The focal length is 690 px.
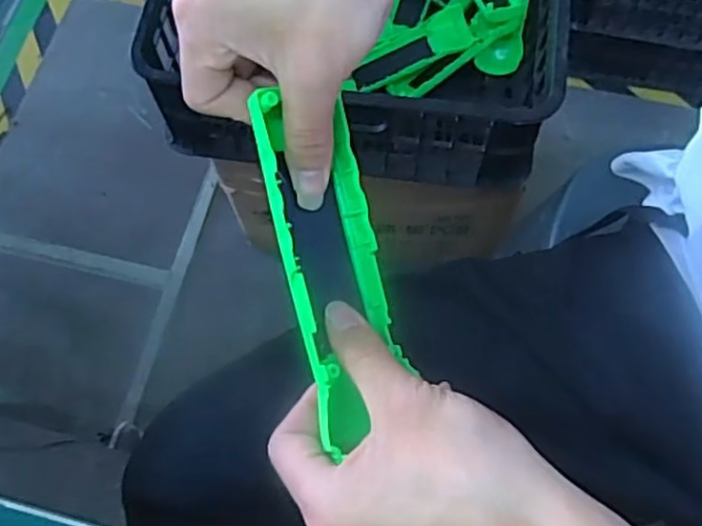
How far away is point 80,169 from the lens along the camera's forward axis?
4.059 feet

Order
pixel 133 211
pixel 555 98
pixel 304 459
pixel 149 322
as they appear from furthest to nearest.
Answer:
1. pixel 133 211
2. pixel 149 322
3. pixel 555 98
4. pixel 304 459

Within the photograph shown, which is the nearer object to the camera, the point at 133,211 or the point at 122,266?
the point at 122,266

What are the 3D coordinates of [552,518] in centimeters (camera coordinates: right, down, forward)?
(6.7, 8.6, 23.2)

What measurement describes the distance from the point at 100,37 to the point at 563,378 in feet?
3.975

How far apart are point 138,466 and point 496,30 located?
0.586 m

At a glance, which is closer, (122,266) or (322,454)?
(322,454)

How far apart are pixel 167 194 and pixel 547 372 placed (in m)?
0.956

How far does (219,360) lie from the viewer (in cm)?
110.7

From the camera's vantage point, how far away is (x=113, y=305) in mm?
1064

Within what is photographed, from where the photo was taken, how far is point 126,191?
1225 mm

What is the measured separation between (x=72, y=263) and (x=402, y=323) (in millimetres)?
825

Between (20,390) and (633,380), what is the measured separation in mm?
1001

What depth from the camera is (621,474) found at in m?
0.381

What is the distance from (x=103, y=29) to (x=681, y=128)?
1085mm

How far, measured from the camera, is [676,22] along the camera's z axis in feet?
3.570

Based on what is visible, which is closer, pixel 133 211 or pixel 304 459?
pixel 304 459

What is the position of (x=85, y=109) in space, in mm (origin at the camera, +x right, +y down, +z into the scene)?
(-503, -292, 1284)

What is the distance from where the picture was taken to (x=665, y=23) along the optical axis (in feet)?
3.599

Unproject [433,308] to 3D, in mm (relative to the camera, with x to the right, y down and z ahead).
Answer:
(49, 27, 411)

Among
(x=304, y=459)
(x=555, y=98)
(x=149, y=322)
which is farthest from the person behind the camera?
(x=149, y=322)

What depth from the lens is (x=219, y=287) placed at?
3.653 feet

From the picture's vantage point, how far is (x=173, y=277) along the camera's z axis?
103.1 centimetres
